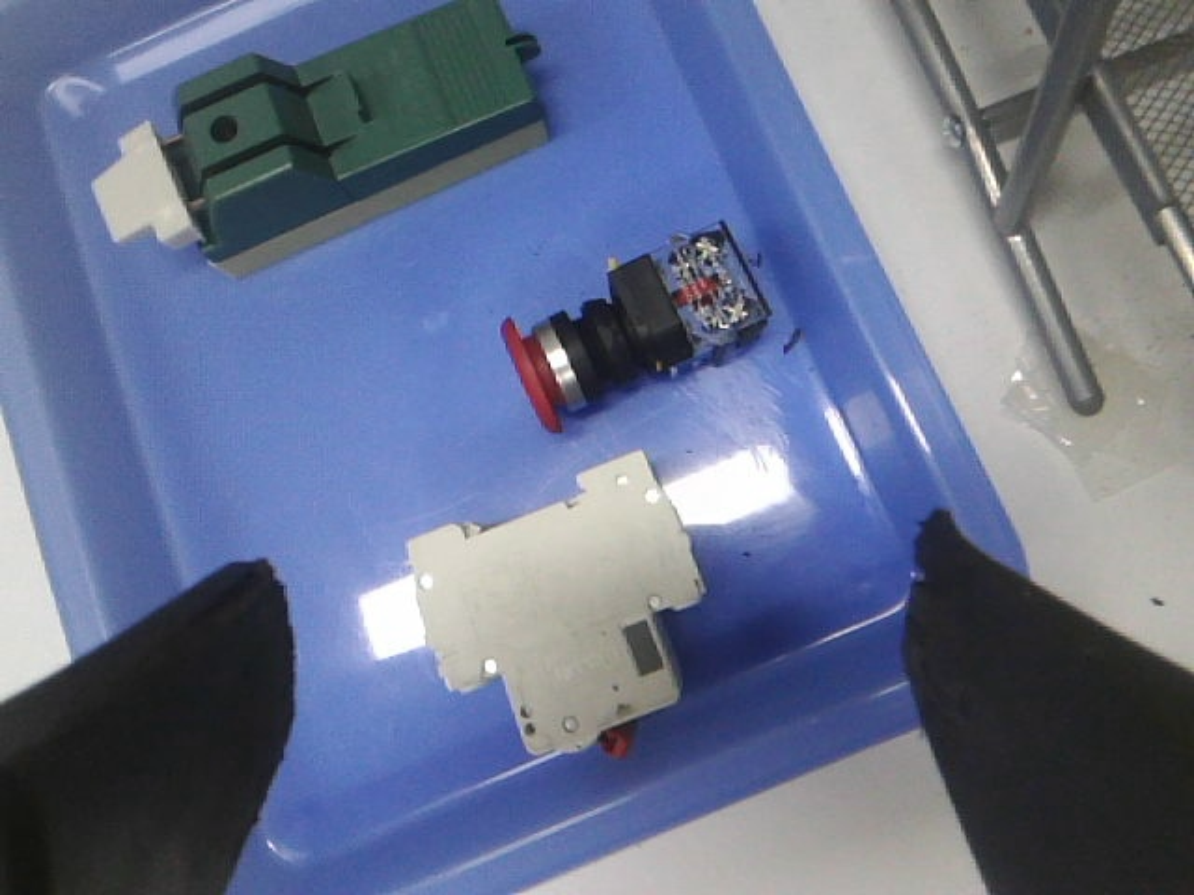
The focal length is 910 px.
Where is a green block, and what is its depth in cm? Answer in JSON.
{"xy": [357, 122], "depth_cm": 28.6}
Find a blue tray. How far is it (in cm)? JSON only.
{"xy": [112, 468], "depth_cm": 29.7}
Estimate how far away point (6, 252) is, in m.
0.30
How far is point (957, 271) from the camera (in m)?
0.29
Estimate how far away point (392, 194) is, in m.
0.30
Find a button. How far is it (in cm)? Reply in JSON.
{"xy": [635, 336], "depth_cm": 26.6}
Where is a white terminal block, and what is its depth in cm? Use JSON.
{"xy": [562, 625], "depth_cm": 24.9}
